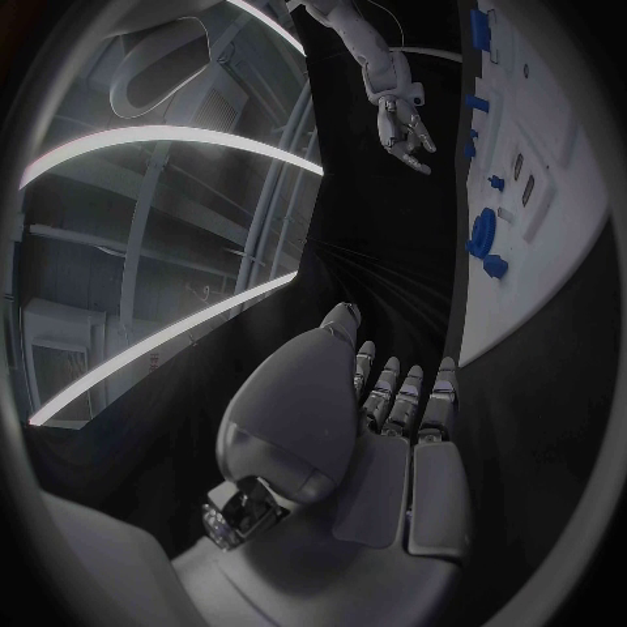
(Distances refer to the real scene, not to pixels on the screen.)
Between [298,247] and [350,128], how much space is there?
2.15 m

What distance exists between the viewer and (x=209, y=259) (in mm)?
1984

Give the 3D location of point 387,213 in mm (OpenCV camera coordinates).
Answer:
(495, -568, 1130)

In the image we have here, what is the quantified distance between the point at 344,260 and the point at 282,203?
5.849 ft

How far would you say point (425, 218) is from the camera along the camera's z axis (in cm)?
97.5

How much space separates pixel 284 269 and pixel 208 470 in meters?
2.73

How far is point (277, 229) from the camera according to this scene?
2594mm

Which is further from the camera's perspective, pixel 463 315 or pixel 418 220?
pixel 418 220

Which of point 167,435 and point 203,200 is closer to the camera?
point 167,435

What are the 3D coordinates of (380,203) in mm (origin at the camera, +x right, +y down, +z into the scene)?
(460, -642, 1152)

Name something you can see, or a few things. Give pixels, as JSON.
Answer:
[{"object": "blue gear", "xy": [483, 234]}, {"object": "white task board", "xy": [536, 294]}]

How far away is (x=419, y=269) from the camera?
1021mm

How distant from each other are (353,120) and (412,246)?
0.82 metres

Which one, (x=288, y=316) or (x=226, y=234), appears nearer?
(x=288, y=316)

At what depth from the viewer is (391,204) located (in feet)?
3.63

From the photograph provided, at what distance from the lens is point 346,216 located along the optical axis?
1313 mm

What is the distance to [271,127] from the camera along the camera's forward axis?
6.435ft

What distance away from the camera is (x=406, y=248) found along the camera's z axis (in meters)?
1.07
